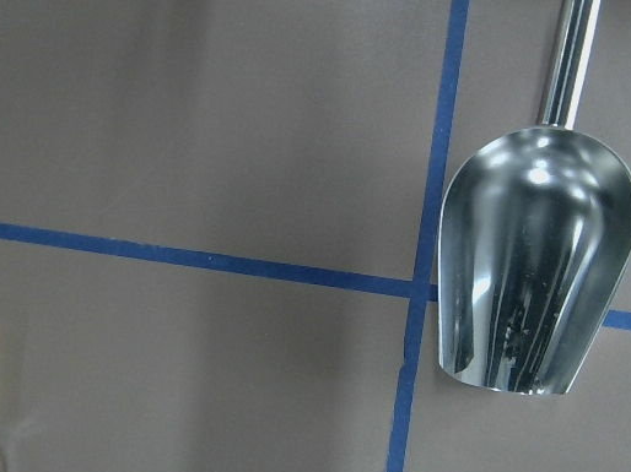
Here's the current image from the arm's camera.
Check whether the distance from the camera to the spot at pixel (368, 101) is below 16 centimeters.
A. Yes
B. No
B.
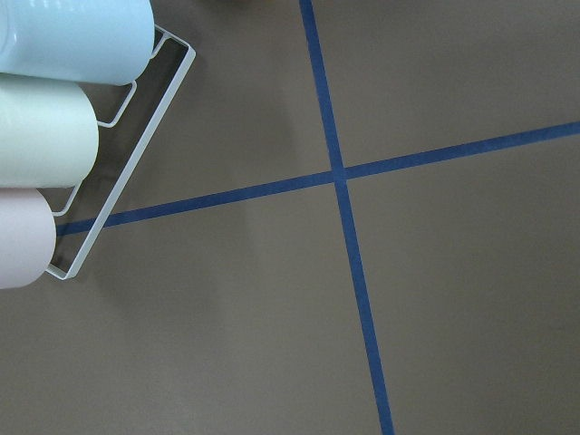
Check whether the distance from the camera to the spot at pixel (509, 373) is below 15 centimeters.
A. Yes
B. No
B.
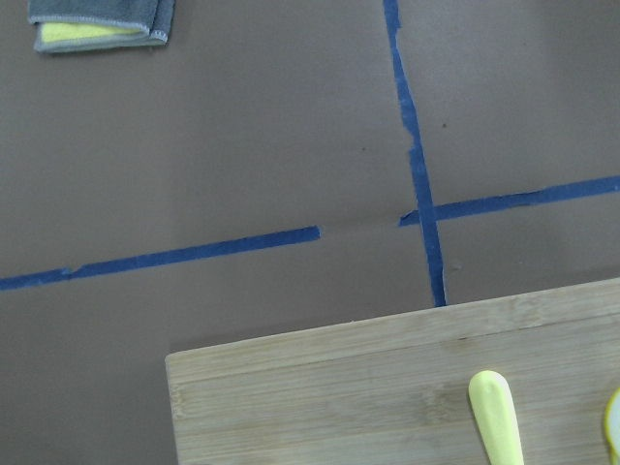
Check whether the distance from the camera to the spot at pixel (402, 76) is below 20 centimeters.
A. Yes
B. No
B.
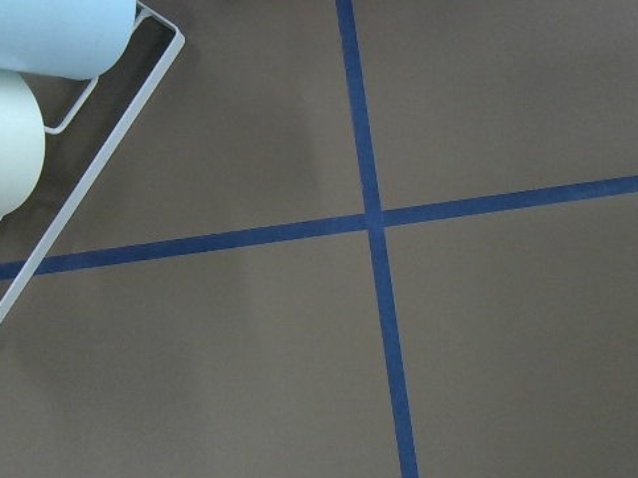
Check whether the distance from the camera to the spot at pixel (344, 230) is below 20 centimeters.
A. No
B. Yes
A.
